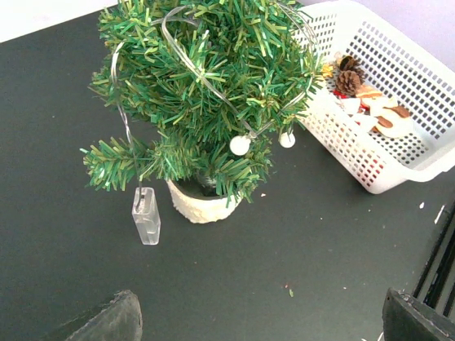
**To keep a tool well away from the pine cone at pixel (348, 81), on which side of the tree should it wait, right or left in the image?**
left

**Would the test x < width / 2 evaluate to true for the pine cone?**
no

**At a constant speed, which of the pine cone or the tree would the camera reach sooner if heading straight for it?**
the tree

**Rebuilding this photo as paper cutout layers, should the tree be placed in front of the pine cone?**
yes

